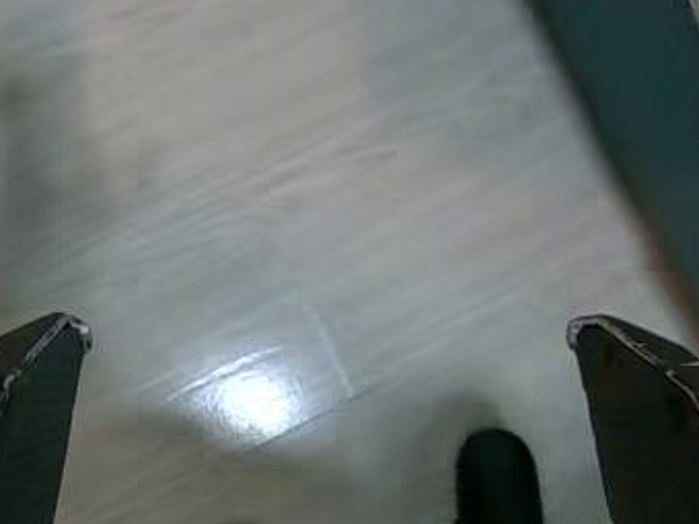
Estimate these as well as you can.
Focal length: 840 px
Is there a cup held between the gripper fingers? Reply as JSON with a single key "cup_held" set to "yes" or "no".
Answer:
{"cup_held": "no"}
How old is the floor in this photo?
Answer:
The photo can't show how old the floor is.
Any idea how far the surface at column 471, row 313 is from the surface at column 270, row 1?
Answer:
approx. 32 cm
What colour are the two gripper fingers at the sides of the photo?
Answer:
The gripper fingers are black.
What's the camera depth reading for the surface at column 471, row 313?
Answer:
approx. 73 cm
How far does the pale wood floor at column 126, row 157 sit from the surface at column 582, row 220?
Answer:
approx. 40 cm
